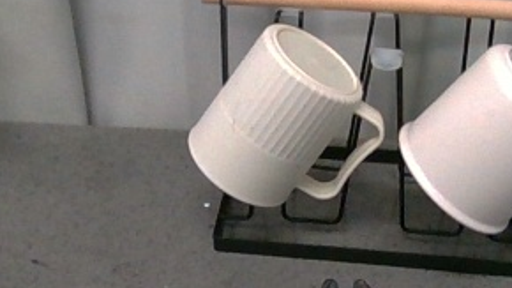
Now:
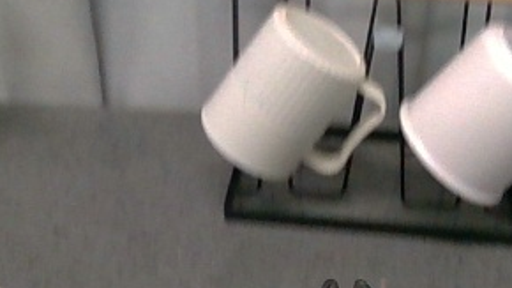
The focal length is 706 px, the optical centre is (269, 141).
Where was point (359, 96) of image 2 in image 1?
[356, 117]
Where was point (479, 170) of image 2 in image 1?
[483, 198]
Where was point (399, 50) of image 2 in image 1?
[398, 68]
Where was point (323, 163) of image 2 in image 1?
[319, 188]
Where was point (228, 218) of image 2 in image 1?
[218, 246]
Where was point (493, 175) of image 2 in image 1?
[498, 204]
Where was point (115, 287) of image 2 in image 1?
out of view
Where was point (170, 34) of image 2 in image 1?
[157, 50]
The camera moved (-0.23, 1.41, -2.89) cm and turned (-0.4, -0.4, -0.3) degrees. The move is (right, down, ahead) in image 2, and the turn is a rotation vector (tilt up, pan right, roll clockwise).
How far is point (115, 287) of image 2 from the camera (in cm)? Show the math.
Same point in image 1: out of view, so can't triangulate
Estimated depth ≈ 48.6 cm
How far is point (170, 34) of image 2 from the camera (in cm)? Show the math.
Same point in image 1: (157, 50)
Lens distortion: small
Corrected for the turn = (157, 50) rotated by (0.4, 0.4, 0.3) degrees = (162, 45)
Disparity in y = 45 - 34 = 11 px
Pixels from centre = 45 - 141 = -96 px
Depth = (focal length * move down - pixels from centre * move ahead) / disparity = (706 * 1.41 - (-96) * (-2.89)) / 11 = (995.46 - 277.44) / 11 = 718.02 / 11 = 65.3 cm
